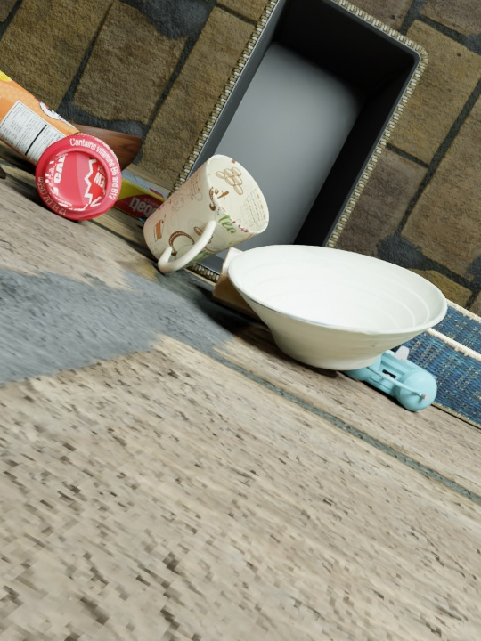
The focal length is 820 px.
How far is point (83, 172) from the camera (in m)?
0.749
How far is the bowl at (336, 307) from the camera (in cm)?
65.8
